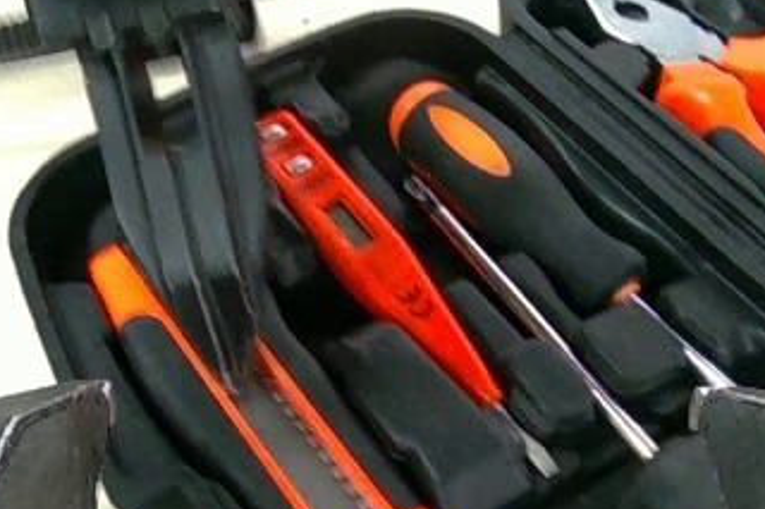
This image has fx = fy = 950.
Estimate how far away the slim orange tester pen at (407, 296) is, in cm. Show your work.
Real size ≈ 1.5 cm
Opposite edges: (380, 320), (429, 278)
Apparent size = sqrt((429 - 380)^2 + (320 - 278)^2) = 65 px
Depth = focal length * real size / apparent size = 950 * 1.5 / 65 = 21.9 cm
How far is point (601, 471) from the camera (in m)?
0.201
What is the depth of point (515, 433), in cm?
19.9
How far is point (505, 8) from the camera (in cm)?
26.6
